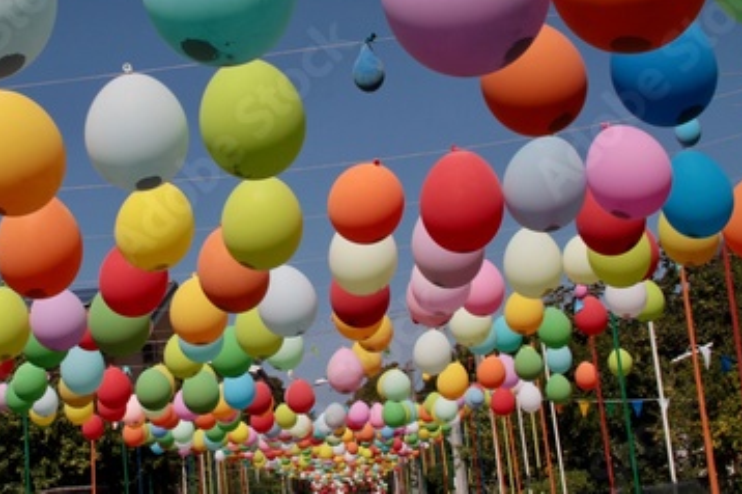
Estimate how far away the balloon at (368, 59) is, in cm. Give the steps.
Edges: (363, 40), (376, 91)
Actual span: about 32.6 cm
Span in pixels = sqrt((376 - 363)^2 + (91 - 40)^2) = 53 px
Focal length: about 1140 px
Distance from the camera = focal length * actual span / span in pixels = 1140 * 32.6 / 53 = 701.2 cm
